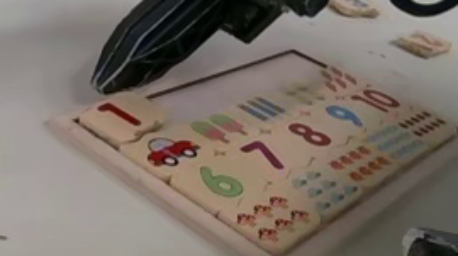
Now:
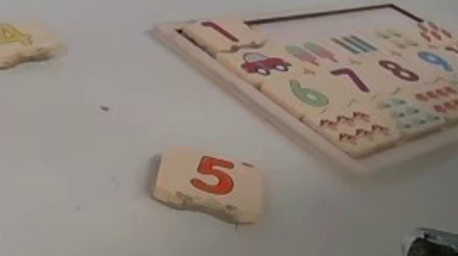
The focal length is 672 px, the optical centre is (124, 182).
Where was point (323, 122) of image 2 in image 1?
[240, 218]
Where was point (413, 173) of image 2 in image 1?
out of view
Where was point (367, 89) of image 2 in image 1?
[280, 164]
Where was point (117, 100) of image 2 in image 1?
[16, 225]
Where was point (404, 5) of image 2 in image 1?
[305, 49]
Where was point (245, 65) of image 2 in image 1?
[151, 156]
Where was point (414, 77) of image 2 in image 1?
[326, 139]
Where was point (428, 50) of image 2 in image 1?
[335, 102]
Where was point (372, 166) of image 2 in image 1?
out of view
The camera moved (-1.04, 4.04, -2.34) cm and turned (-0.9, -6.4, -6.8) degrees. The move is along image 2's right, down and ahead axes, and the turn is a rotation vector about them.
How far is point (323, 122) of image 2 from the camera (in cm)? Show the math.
Same point in image 1: (240, 218)
Lens distortion: small
Corrected for the turn = (240, 218) rotated by (0.9, 6.4, 6.8) degrees = (314, 227)
Parallax in y = 227 − 122 = 105 px
Pixels from centre = 227 − 182 = 45 px
Depth = (focal length × move down − pixels from centre × move ahead) / parallax = (672 × 4.04 − 45 × (-2.34)) / 105 = (2714.88 − (-105.3)) / 105 = 2820.18 / 105 = 26.9 cm
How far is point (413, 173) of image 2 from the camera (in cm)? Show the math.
Same point in image 1: out of view, so can't triangulate
Depth ≈ 26.3 cm
